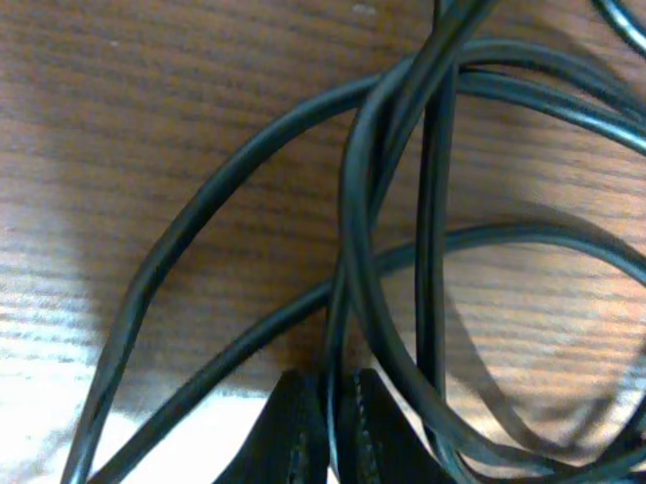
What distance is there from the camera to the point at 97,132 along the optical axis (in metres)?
0.078

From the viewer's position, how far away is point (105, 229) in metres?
0.083

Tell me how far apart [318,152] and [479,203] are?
37 mm

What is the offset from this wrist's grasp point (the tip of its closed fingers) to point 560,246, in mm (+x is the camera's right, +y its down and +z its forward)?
(55, -33, 5)

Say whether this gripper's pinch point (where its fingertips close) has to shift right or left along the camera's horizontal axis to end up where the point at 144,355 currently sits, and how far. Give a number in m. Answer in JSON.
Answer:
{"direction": "left", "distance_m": 0.038}

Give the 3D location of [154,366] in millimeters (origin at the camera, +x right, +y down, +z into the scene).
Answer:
(-35, 26, 92)

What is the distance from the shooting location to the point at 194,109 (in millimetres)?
80

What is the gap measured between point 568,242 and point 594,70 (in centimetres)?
3.7

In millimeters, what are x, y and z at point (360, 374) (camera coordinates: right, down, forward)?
(8, 27, 89)

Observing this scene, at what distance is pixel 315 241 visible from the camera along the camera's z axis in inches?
3.54

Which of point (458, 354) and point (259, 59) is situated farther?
point (458, 354)

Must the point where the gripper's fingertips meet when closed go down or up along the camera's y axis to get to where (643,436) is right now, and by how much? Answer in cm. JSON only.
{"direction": "down", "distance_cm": 1.9}

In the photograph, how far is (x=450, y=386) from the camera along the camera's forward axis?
0.106m

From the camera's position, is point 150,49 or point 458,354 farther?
point 458,354

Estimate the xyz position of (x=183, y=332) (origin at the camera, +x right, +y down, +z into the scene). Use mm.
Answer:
(-29, 19, 91)

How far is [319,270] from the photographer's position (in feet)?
0.301

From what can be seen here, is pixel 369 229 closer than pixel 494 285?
Yes

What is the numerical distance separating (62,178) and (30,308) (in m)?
0.027

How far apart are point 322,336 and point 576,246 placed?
0.062 m

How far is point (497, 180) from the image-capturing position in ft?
0.307

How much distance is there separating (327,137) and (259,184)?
16 millimetres

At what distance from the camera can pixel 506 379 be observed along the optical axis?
0.108 m

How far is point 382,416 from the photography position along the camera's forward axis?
72 millimetres

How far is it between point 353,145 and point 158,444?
7.7 cm

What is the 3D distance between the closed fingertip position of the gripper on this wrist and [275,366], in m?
0.013
